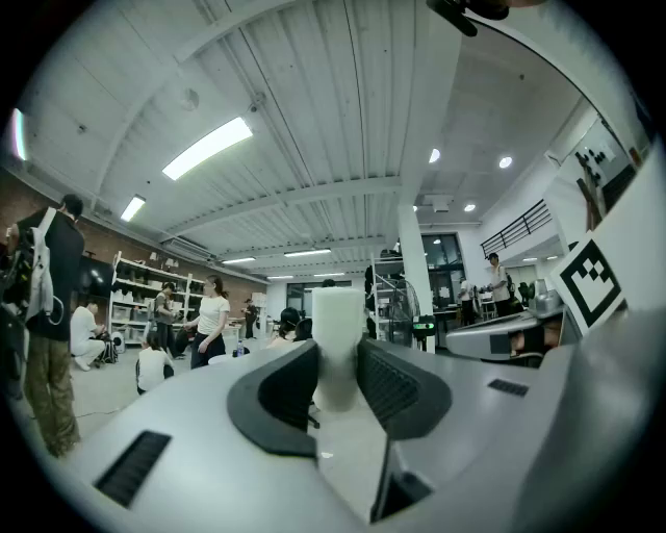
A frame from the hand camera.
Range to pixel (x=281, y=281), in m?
5.001
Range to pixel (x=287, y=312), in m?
1.400
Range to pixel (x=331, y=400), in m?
0.098
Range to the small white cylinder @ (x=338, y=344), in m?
0.099
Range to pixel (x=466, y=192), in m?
2.158
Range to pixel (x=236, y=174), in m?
1.695
